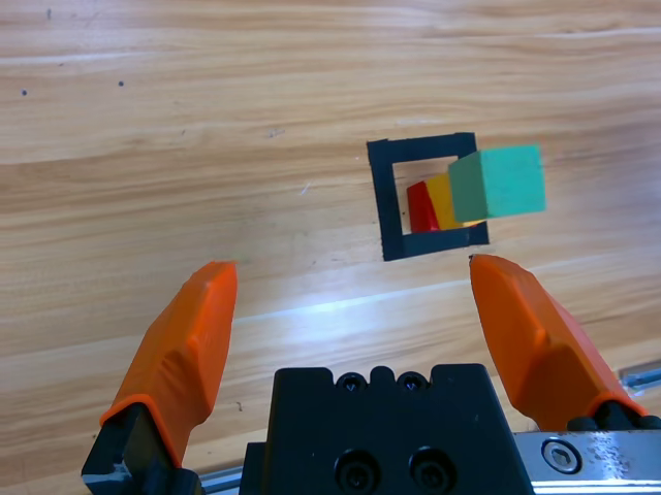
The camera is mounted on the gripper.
Q: How far is the point at (619,462) from me, looking through this camera? Reply in plain English.
A: Close to 0.065 meters.
Q: How far away from the viewer does the point at (509,153) sit? Reply in plain English.
A: The point at (509,153) sits about 0.238 meters away.
Q: Who is nearer to the camera, the point at (85,106) or the point at (516,383)? Reply in plain English.
A: The point at (516,383) is closer to the camera.
Q: Please estimate how far the point at (516,383) lies from the point at (509,153). Reply in plain English.
A: Close to 0.173 meters.
